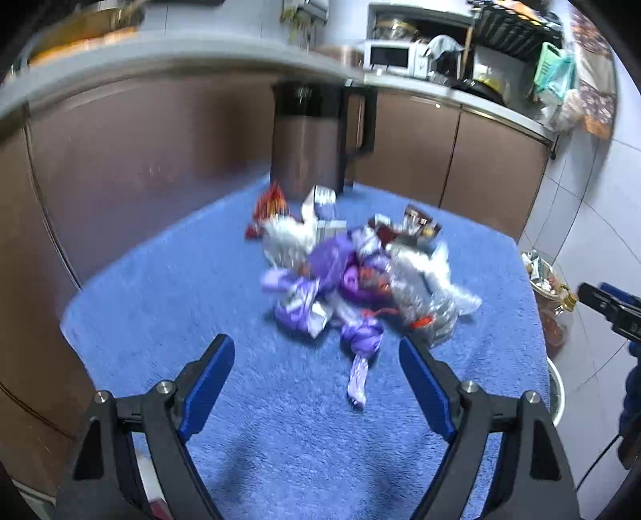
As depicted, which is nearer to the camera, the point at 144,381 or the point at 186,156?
the point at 144,381

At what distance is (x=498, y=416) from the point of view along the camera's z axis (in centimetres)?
5.4

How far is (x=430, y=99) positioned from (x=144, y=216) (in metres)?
1.088

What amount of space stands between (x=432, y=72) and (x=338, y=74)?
2.759 feet

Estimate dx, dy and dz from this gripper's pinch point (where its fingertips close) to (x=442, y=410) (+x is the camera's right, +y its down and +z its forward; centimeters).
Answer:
(4.2, 1.2, -6.7)

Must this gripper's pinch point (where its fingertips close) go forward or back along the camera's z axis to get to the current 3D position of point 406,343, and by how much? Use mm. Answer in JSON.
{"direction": "back", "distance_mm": 26}

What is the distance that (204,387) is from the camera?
7.6 cm

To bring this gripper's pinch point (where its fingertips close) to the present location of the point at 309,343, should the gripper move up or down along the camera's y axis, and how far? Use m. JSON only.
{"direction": "down", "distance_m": 0.034}

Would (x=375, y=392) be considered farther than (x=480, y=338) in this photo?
No

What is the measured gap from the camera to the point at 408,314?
217 millimetres

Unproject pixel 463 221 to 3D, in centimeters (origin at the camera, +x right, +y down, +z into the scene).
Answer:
(31.3, -10.2, 45.1)

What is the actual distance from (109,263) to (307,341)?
0.327 m

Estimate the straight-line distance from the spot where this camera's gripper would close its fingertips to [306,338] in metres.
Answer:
0.100

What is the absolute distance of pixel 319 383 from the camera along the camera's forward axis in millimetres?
189

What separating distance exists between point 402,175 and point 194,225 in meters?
0.973

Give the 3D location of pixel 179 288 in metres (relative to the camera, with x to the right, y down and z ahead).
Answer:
(-0.167, 0.023, 0.265)

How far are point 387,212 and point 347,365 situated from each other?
325 millimetres

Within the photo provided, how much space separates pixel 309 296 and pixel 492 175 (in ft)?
3.542

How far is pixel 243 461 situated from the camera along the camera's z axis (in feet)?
0.433

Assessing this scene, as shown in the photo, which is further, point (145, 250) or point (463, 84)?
point (463, 84)

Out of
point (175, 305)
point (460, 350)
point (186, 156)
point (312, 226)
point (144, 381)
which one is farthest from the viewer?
point (186, 156)

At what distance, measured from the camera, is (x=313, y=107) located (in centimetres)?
35.3

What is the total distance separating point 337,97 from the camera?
35.6 centimetres

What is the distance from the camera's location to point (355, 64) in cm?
103.0

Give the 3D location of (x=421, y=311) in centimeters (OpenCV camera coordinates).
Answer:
(9.9, 4.0, 21.7)

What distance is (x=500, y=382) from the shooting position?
0.575 ft

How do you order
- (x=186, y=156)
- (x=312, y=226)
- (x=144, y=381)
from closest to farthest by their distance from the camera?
1. (x=144, y=381)
2. (x=312, y=226)
3. (x=186, y=156)
